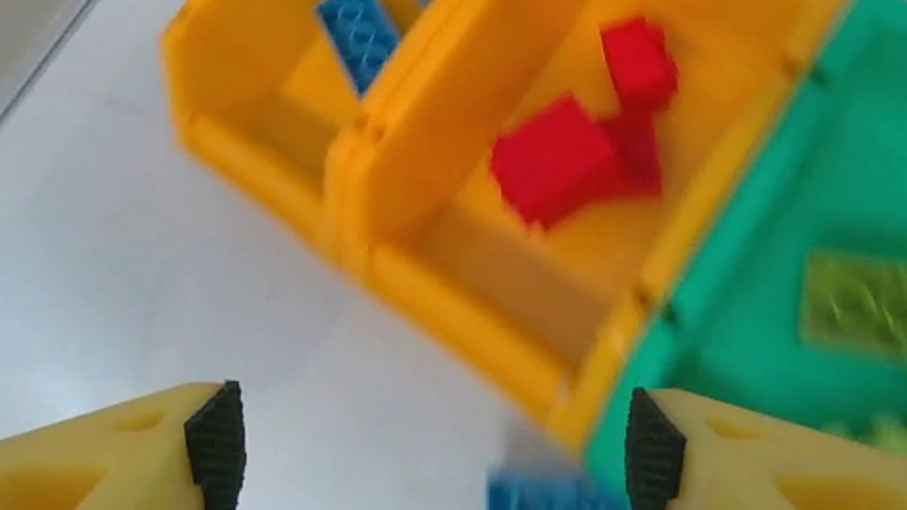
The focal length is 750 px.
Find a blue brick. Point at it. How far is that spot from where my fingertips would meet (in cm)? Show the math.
Where the fingertips would meet: pixel (436, 420), depth ~ 9.4 cm
Blue brick: pixel (363, 35), depth ~ 36.9 cm
Ahead = object depth - fingertip depth = 36.9 - 9.4 = 27.5 cm
Right of the fingertips ~ -3.2 cm
Down from the fingertips ~ -9.2 cm
Straight-line distance = sqrt(ahead**2 + right**2 + down**2) = sqrt(27.5**2 + (-3.2)**2 + (-9.2)**2) = 29.2 cm
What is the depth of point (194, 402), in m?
0.083
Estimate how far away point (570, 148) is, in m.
0.273
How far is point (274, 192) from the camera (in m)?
0.334
